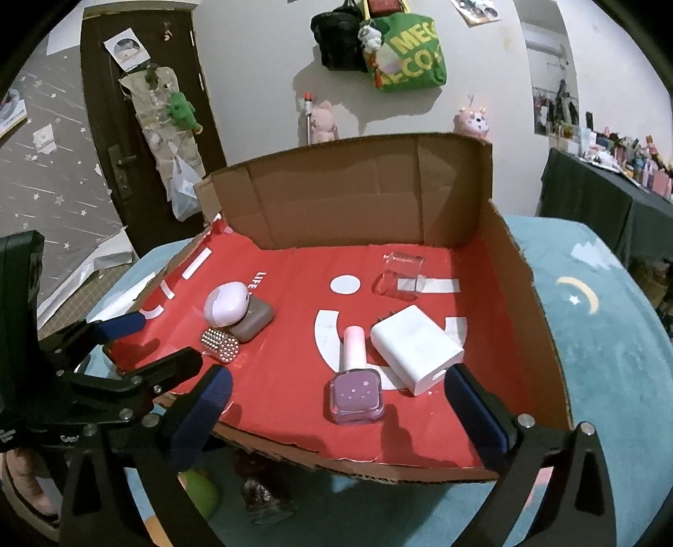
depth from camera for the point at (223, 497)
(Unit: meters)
approximately 0.124 meters
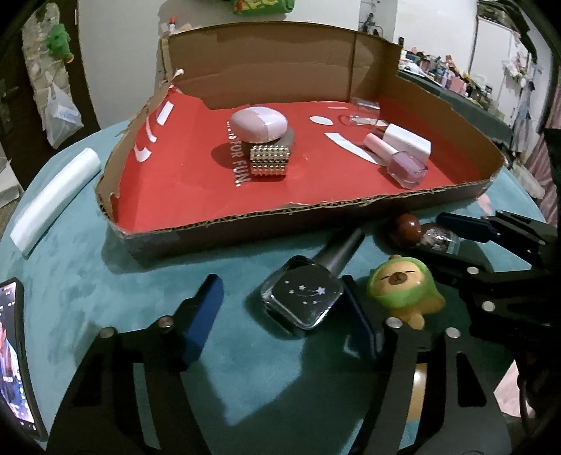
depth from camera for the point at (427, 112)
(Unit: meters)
approximately 0.228 meters
